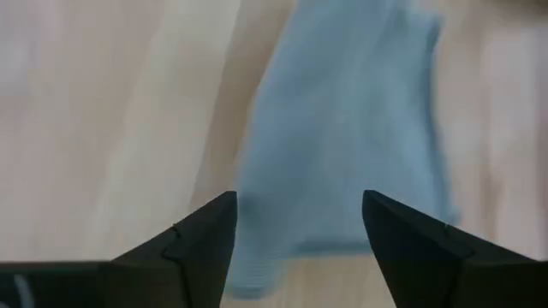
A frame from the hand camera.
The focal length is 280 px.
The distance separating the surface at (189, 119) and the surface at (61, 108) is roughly 6.9 centimetres.
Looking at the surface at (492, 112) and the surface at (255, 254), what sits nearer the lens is the surface at (255, 254).
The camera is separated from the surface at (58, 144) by 14.7 centimetres.
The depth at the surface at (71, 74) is 15.6 centimetres.
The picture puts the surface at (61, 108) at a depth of 15.2 centimetres.
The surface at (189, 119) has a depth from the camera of 16.4 centimetres.
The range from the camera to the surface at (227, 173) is 16.2 centimetres.
